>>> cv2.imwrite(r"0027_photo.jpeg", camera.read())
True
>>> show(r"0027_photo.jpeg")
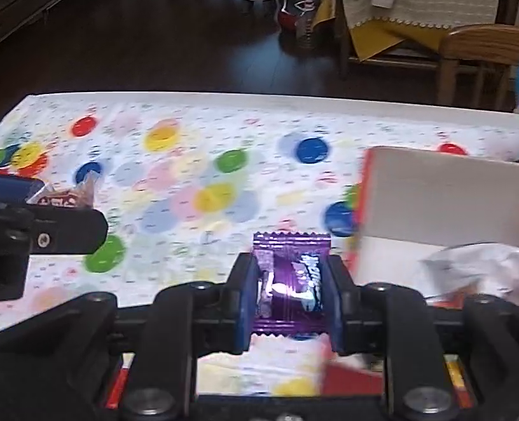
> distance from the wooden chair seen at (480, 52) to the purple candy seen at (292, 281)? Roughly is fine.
Roughly 869 millimetres.
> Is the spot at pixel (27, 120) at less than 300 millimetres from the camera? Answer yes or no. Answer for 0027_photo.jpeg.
no
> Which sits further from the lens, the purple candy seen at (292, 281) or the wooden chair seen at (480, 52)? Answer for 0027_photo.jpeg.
The wooden chair, it's more distant.
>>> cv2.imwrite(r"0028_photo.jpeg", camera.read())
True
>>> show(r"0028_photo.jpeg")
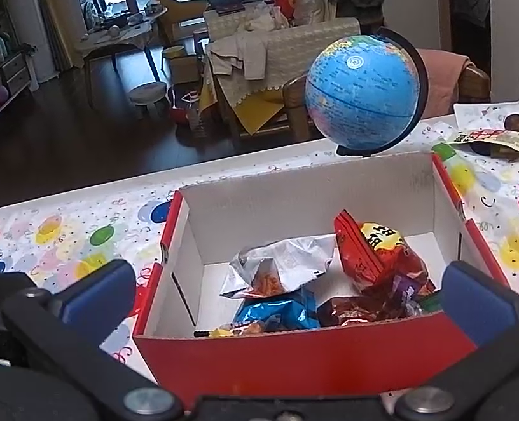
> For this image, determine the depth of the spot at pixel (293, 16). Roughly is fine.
About 2248 millimetres.
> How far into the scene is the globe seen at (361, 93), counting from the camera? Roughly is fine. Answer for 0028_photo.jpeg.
That's 498 millimetres.
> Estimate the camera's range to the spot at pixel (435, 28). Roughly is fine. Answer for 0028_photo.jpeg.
It's roughly 2127 millimetres from the lens.
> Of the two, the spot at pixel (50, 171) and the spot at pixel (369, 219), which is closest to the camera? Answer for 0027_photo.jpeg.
The spot at pixel (369, 219), I think.
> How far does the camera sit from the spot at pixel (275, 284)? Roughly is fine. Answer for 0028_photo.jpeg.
Approximately 427 millimetres.
